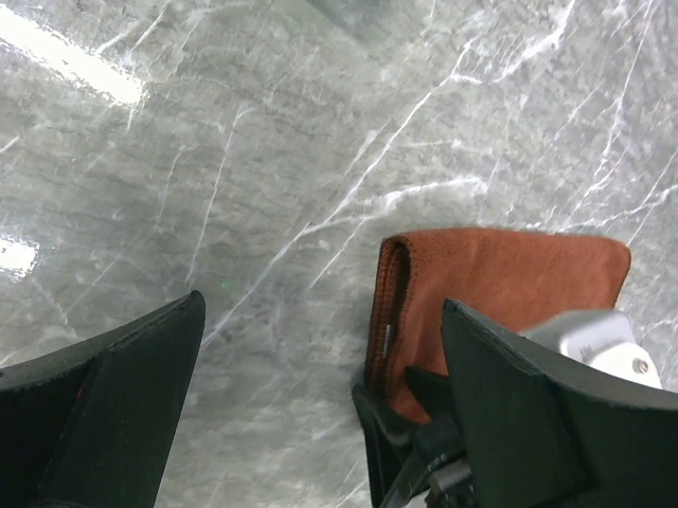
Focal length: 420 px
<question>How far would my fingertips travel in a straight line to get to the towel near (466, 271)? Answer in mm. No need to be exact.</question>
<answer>192</answer>
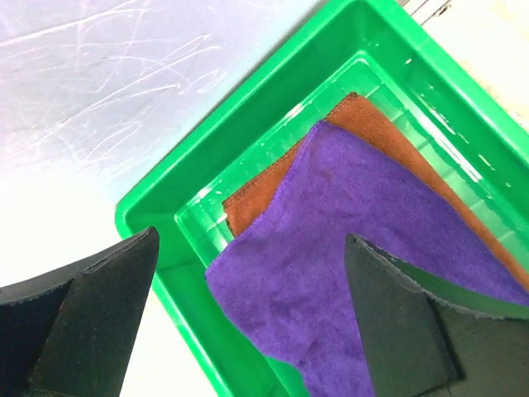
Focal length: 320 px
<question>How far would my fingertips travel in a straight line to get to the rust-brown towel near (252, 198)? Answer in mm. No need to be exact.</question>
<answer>110</answer>
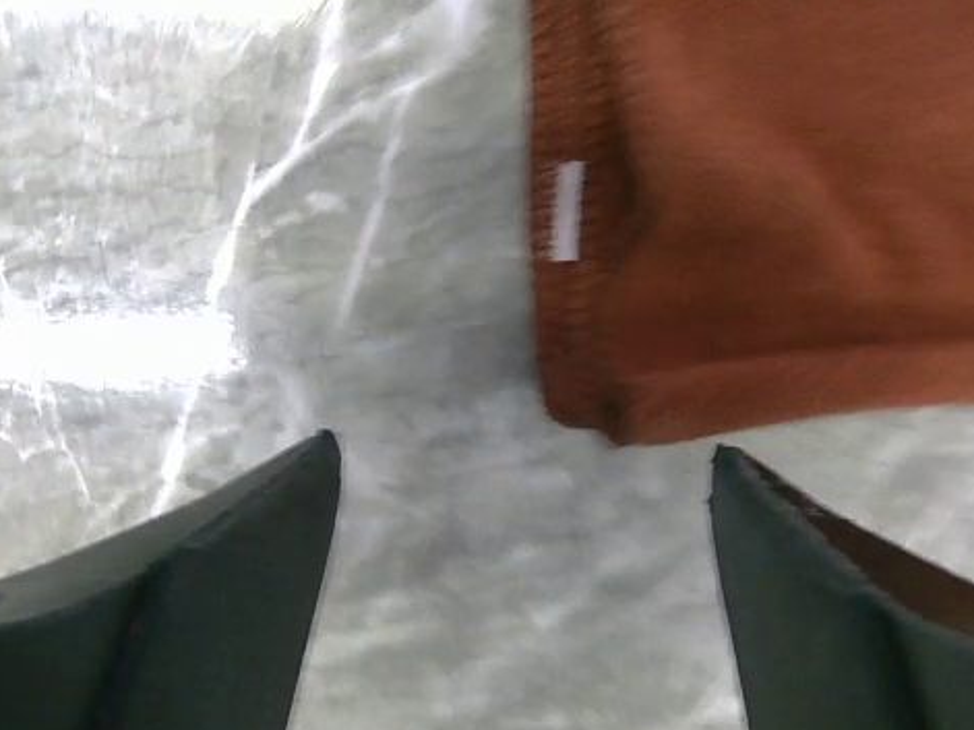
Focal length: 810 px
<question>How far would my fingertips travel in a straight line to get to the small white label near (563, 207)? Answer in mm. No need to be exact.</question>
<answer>77</answer>
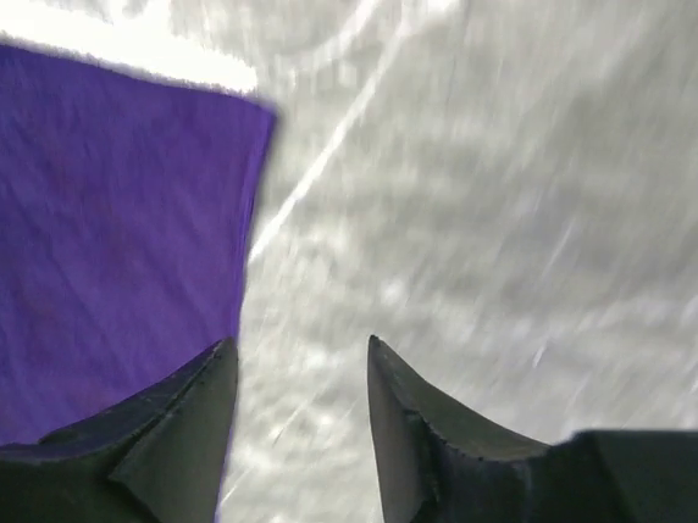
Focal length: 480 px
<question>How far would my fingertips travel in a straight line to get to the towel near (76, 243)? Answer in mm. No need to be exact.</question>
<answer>154</answer>
